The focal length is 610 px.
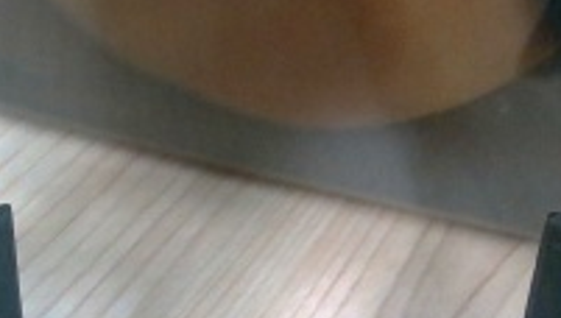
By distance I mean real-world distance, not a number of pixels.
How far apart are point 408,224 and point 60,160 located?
0.269ft

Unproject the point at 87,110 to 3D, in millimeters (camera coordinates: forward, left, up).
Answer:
(137, 44, 11)

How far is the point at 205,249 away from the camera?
5.15 inches

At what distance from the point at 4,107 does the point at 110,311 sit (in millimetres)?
59

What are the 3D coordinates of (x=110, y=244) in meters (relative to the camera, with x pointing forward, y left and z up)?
(0.128, 0.037, -0.018)

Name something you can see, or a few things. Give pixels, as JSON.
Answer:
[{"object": "bin wall", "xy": [464, 149]}]

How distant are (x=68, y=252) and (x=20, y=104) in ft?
0.14

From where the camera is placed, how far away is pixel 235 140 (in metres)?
0.13

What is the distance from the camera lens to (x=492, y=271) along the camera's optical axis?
5.45 inches

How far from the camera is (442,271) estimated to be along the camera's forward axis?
0.14 m

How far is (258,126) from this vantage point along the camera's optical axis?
5.05 inches

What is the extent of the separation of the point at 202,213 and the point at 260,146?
0.066ft

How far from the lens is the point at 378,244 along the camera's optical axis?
0.453ft

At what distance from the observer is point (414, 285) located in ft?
0.44

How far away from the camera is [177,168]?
0.462 ft
